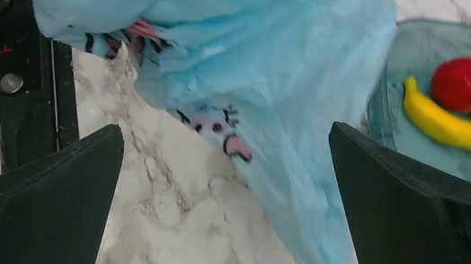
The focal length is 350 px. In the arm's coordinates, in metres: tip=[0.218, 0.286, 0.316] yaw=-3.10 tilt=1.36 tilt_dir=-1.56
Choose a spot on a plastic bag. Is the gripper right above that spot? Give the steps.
Plastic bag: pixel (258, 33)
Going straight down, the gripper lands at: (210, 221)
Offset right in the image ≈ 0.021 m
Offset up in the image ≈ 0.076 m
Image right, in the arm's axes = (cos(yaw), sin(yaw)) = (cos(-3.10), sin(-3.10)) = (-0.999, -0.042)
Image up, in the arm's axes = (-sin(yaw), cos(yaw)) = (0.042, -0.999)
Move = offset right × image right + offset up × image up = 0.021 × (-0.999, -0.042) + 0.076 × (0.042, -0.999) = (-0.018, -0.077) m
Goal = tip + move = (0.218, 0.286) + (-0.018, -0.077) = (0.200, 0.209) m
Length of the move = √((-0.018)² + (-0.077)²) = 0.079 m
Lined up (within 0.02 m)? 0.079 ≥ 0.02, so no
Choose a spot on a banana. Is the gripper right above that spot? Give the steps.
Banana: pixel (451, 130)
Going straight down, the gripper lands at: (210, 221)
Offset right in the image ≈ 0.308 m
Offset up in the image ≈ 0.103 m
Image right, in the arm's axes = (cos(yaw), sin(yaw)) = (cos(-3.10), sin(-3.10)) = (-0.999, -0.042)
Image up, in the arm's axes = (-sin(yaw), cos(yaw)) = (0.042, -0.999)
Move = offset right × image right + offset up × image up = 0.308 × (-0.999, -0.042) + 0.103 × (0.042, -0.999) = (-0.303, -0.116) m
Goal = tip + move = (0.218, 0.286) + (-0.303, -0.116) = (-0.085, 0.170) m
Length of the move = √((-0.303)² + (-0.116)²) = 0.324 m
Lined up (within 0.02 m)? 0.324 ≥ 0.02, so no
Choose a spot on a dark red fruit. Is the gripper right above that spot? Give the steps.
Dark red fruit: pixel (462, 83)
Going straight down, the gripper lands at: (210, 221)
Offset right in the image ≈ 0.319 m
Offset up in the image ≈ 0.157 m
Image right, in the arm's axes = (cos(yaw), sin(yaw)) = (cos(-3.10), sin(-3.10)) = (-0.999, -0.042)
Image up, in the arm's axes = (-sin(yaw), cos(yaw)) = (0.042, -0.999)
Move = offset right × image right + offset up × image up = 0.319 × (-0.999, -0.042) + 0.157 × (0.042, -0.999) = (-0.312, -0.170) m
Goal = tip + move = (0.218, 0.286) + (-0.312, -0.170) = (-0.094, 0.116) m
Length of the move = √((-0.312)² + (-0.170)²) = 0.355 m
Lined up (within 0.02 m)? 0.355 ≥ 0.02, so no
